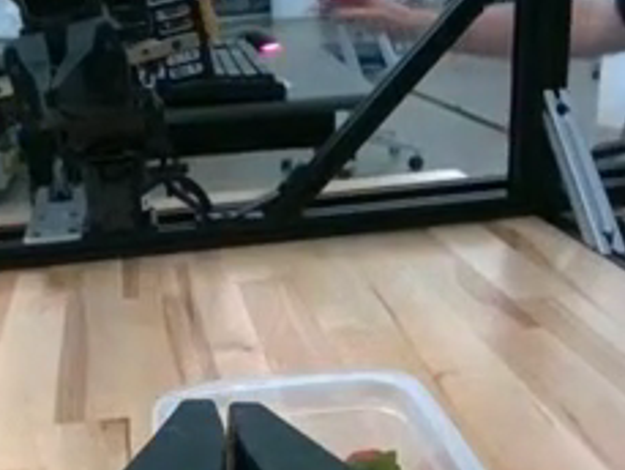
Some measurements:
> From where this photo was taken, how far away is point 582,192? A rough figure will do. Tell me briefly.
In camera coordinates, point 582,192 has a depth of 79 centimetres.
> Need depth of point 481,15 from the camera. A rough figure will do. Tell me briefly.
The range from the camera to point 481,15 is 85 centimetres.
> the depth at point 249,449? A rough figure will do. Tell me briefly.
Seen from the camera, point 249,449 lies at a depth of 9 centimetres.
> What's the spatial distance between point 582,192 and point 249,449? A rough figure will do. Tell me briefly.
A string stretched from point 582,192 to point 249,449 would measure 74 centimetres.
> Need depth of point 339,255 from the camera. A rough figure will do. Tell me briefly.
Point 339,255 appears at a camera distance of 76 centimetres.
